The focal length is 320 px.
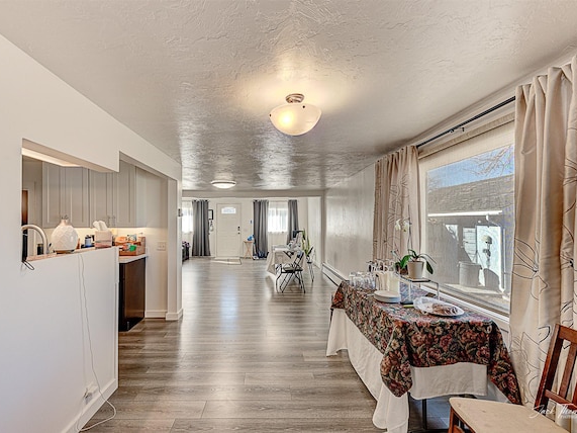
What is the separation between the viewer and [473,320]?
2.08m

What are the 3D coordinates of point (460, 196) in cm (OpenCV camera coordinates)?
(148, -17, 282)

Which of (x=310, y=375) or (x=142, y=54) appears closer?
(x=142, y=54)

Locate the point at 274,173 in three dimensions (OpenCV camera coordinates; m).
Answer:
(-0.25, -0.72, 5.36)

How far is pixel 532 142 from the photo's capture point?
6.03ft

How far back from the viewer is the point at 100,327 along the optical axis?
240cm

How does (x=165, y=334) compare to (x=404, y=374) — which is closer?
(x=404, y=374)

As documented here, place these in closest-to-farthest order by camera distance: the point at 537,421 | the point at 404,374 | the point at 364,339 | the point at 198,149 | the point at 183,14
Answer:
the point at 183,14 < the point at 537,421 < the point at 404,374 < the point at 364,339 < the point at 198,149

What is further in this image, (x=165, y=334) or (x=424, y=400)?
(x=165, y=334)

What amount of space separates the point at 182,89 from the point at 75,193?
3.03m

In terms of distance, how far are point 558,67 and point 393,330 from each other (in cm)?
169

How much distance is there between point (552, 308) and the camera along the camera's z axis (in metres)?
1.67

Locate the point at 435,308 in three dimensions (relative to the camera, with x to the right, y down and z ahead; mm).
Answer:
(1014, 636, 2260)

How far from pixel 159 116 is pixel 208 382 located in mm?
2248

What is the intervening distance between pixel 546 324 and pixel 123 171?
14.4 feet

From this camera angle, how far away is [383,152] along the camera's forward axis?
3965mm

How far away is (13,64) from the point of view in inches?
58.0

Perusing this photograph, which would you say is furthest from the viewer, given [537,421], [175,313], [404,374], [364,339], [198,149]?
[175,313]

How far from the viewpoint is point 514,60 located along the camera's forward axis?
173cm

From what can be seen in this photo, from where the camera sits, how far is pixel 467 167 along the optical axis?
271 cm

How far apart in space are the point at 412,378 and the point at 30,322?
2.22 metres

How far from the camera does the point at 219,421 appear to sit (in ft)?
7.18

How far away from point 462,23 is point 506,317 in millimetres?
1896
